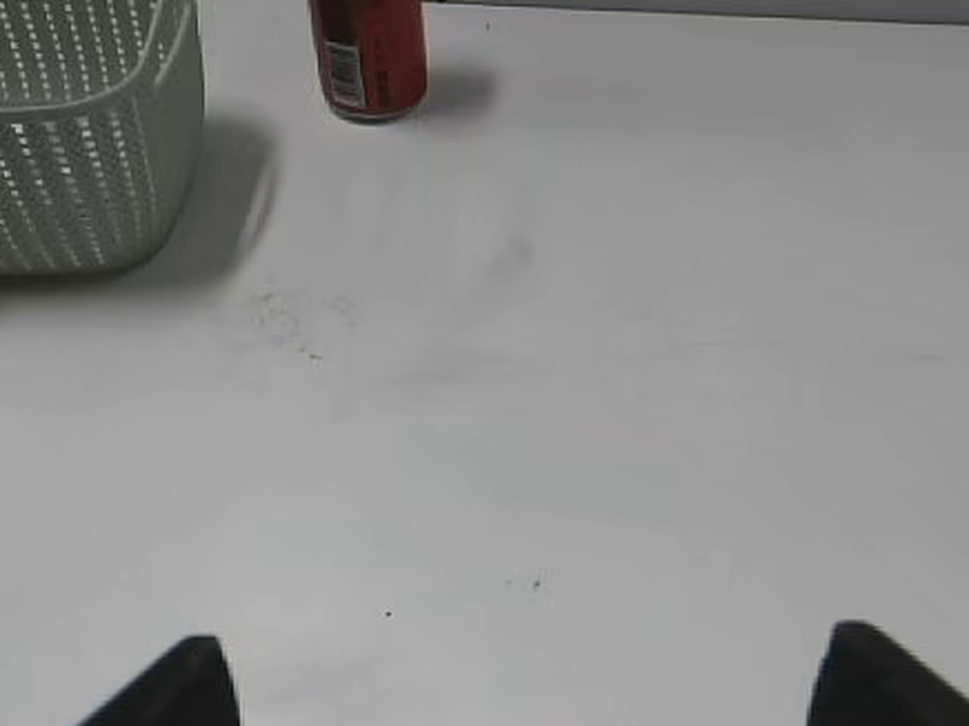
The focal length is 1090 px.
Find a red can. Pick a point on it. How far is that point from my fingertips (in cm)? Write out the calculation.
Where the fingertips would meet: pixel (529, 720), depth ≈ 12.1 cm
Red can: pixel (370, 43), depth ≈ 52.5 cm
Ahead = object depth − fingertip depth = 52.5 − 12.1 = 40.4 cm
Right of the fingertips ≈ -8.0 cm
Down from the fingertips ≈ -24.1 cm
Straight-line distance = √(ahead² + right² + down²) = √(40.4² + (-8.0)² + (-24.1)²) = 47.7 cm
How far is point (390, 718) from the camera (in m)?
0.348
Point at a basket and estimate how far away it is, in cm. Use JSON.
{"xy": [10, 134], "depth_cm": 40.2}
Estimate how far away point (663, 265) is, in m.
0.498
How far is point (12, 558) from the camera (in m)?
0.388
